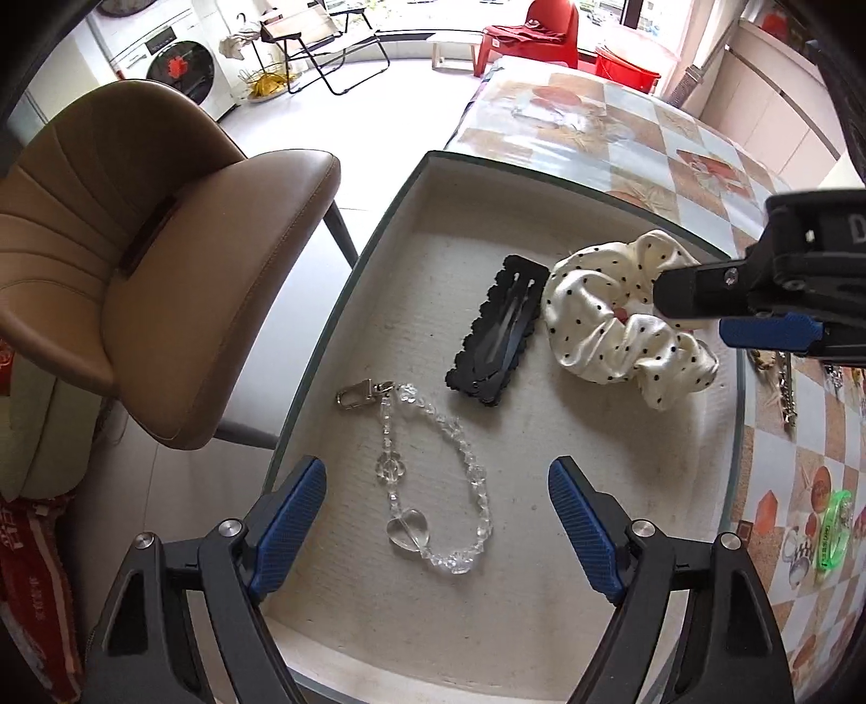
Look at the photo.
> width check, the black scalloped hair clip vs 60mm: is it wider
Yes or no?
No.
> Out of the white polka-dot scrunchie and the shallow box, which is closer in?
white polka-dot scrunchie
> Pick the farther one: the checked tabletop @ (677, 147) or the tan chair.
tan chair
